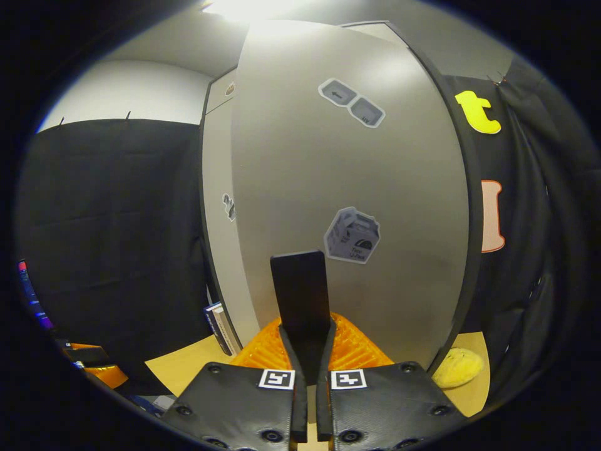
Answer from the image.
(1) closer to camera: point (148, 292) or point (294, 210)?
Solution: point (294, 210)
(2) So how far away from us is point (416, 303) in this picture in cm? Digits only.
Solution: 14.8
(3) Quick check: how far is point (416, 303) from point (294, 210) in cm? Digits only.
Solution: 14.1
